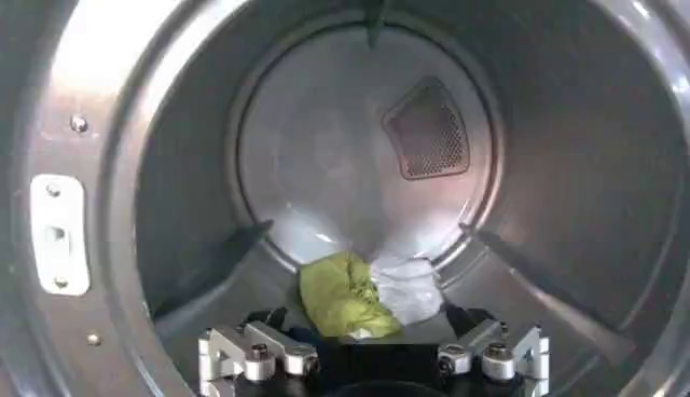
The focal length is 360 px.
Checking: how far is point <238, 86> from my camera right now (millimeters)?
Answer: about 71 millimeters
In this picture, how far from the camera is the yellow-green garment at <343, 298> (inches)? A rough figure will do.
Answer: about 3 inches
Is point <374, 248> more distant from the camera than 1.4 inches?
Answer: yes
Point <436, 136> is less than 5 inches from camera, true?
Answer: yes
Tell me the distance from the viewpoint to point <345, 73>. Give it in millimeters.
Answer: about 76 millimeters
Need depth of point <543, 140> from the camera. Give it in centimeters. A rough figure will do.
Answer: about 6 centimeters
